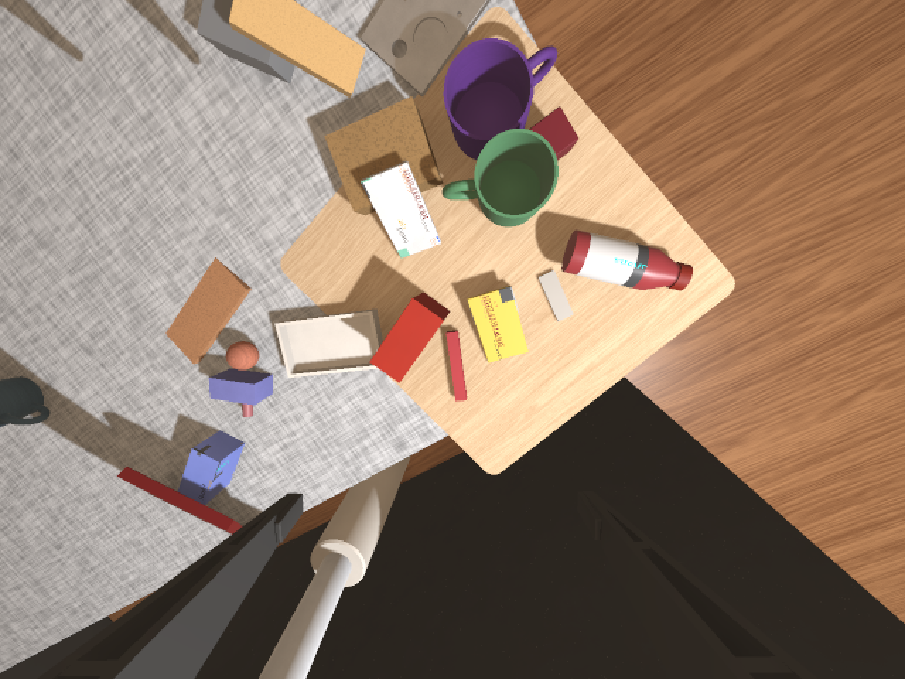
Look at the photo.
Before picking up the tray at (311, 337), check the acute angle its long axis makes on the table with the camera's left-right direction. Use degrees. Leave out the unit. 8
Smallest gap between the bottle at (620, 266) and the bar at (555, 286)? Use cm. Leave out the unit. 1.0
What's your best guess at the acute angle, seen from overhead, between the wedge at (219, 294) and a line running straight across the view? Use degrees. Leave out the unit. 48
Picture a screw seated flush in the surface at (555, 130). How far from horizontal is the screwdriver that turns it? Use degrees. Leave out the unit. 90
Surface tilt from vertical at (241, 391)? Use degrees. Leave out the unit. 89
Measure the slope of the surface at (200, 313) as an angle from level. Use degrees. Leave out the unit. 10
